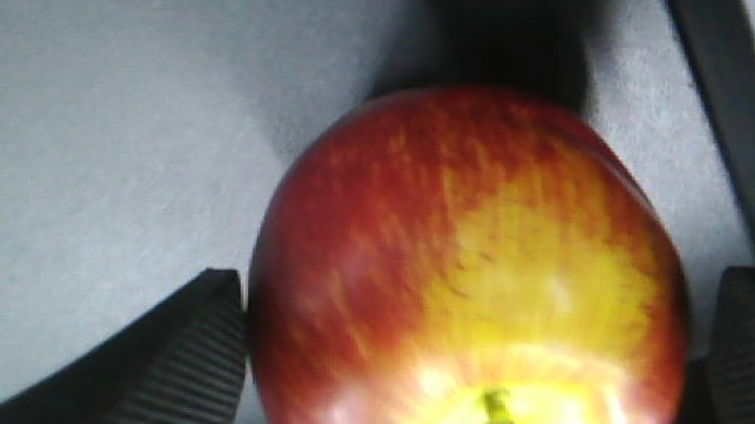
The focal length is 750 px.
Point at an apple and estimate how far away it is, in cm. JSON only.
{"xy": [469, 331], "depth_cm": 10.2}
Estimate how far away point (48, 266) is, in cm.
19.2
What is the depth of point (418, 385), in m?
0.10
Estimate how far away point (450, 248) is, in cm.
10.5
